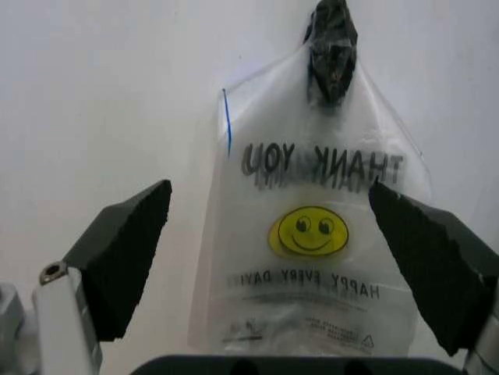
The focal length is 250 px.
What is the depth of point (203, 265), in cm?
34.0
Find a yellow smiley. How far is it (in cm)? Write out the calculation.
Position in the image: (310, 230)
Edges: (269, 232), (347, 230)
Size in the image = sqrt((347 - 269)^2 + (232 - 230)^2) = 78 px
True size ≈ 11.9 cm
Distance = focal length * true size / size in the image = 250 * 11.9 / 78 = 38.1 cm
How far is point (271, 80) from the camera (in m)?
0.328
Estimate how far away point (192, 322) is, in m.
0.361
